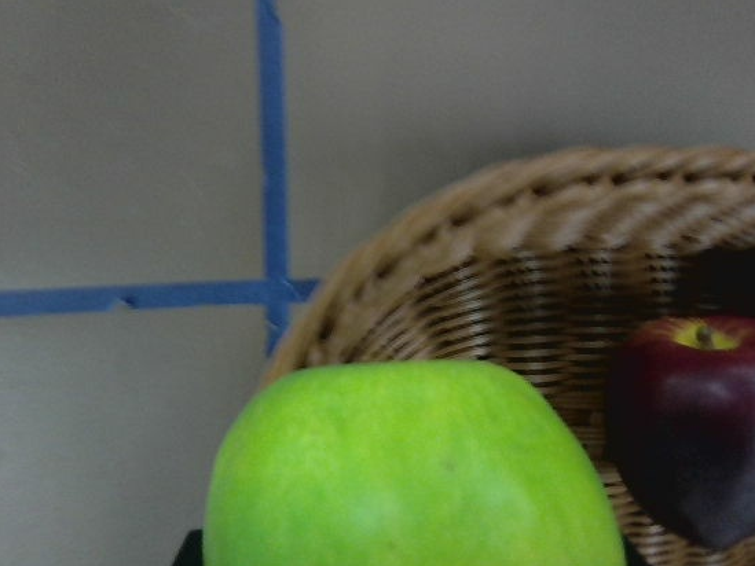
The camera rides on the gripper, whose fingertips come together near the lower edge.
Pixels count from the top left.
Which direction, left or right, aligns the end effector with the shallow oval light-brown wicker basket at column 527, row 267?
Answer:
Right, I think.
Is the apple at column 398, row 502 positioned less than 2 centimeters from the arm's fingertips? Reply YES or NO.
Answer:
NO
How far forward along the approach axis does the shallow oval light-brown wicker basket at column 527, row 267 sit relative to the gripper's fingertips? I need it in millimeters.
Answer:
104 millimeters along the approach axis.
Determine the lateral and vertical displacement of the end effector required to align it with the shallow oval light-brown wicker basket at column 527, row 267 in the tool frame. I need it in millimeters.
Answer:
Shift 58 millimeters to the right and 66 millimeters up.
